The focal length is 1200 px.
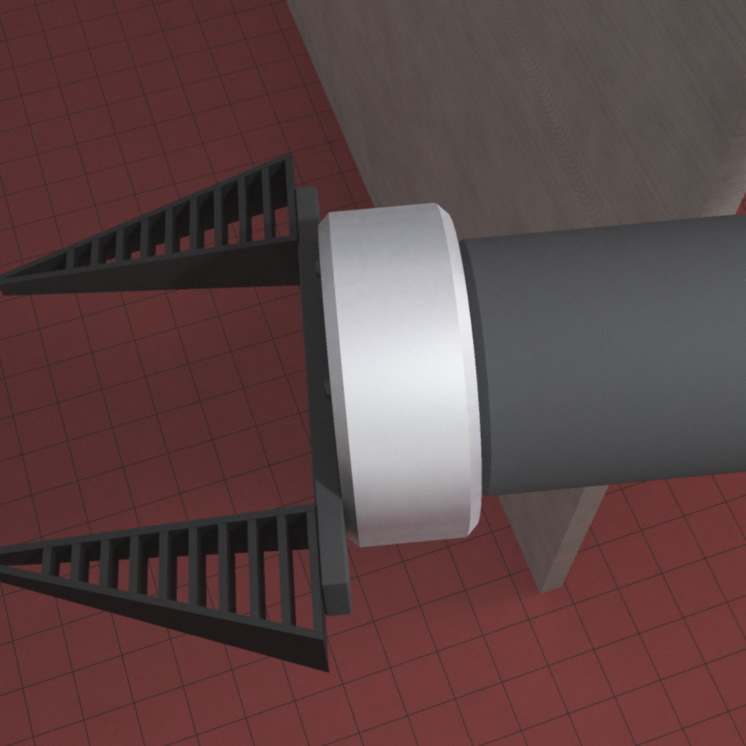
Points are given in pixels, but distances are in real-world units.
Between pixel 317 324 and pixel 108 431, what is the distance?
2.773 feet

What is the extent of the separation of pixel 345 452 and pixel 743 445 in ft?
0.30

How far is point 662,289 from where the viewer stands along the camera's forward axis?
26.2 cm

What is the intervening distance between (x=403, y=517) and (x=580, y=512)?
0.63 metres

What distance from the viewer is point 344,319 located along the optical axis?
0.25 m

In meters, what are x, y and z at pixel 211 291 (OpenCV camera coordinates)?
(-0.157, -0.080, 1.172)

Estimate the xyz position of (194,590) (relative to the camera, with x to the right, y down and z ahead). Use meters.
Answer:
(-0.037, 0.045, 0.251)

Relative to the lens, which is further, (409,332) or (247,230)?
(247,230)

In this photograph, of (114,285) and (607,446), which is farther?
(114,285)

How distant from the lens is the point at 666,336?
0.26 m

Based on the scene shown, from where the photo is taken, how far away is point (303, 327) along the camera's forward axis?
0.29 meters

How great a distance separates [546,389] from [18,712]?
2.745ft

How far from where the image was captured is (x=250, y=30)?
1.33m

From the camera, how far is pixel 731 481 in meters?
1.08

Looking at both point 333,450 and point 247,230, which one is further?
point 247,230

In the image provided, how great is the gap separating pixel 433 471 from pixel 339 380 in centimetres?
2.8

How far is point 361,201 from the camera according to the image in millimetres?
1224

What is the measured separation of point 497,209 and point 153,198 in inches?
19.83

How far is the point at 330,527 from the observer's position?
257 millimetres

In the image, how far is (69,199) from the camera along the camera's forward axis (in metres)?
1.22

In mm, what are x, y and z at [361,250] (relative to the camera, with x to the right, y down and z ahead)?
(-2, -26, 260)
